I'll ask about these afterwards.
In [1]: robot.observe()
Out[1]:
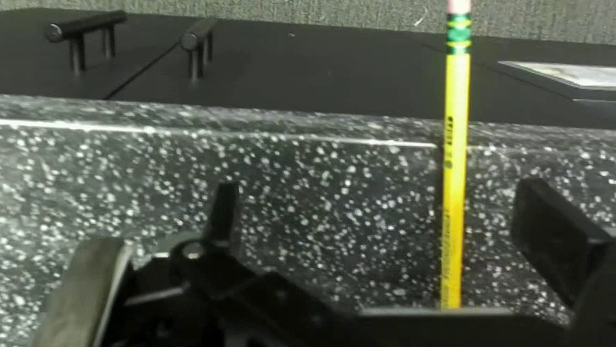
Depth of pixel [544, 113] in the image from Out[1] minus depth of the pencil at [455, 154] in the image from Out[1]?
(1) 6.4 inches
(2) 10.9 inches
1
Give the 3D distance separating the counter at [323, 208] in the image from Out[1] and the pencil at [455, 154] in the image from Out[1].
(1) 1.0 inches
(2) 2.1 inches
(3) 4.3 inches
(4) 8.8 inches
2
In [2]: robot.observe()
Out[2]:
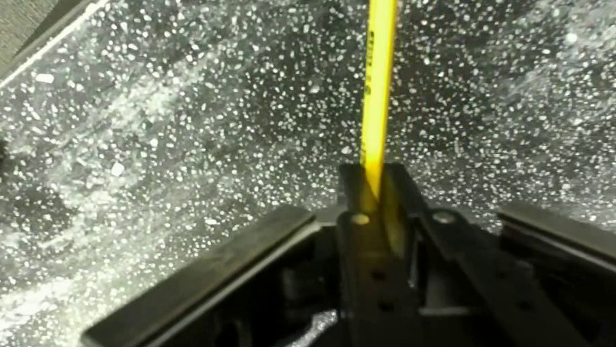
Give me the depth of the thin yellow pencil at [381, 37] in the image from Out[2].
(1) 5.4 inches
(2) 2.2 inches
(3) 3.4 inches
1
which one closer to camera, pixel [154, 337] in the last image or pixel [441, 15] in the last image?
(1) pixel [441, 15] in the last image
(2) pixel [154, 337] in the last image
2
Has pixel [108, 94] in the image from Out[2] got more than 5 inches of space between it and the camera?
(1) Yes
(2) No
1
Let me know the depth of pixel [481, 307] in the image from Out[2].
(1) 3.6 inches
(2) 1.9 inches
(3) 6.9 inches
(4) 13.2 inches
1
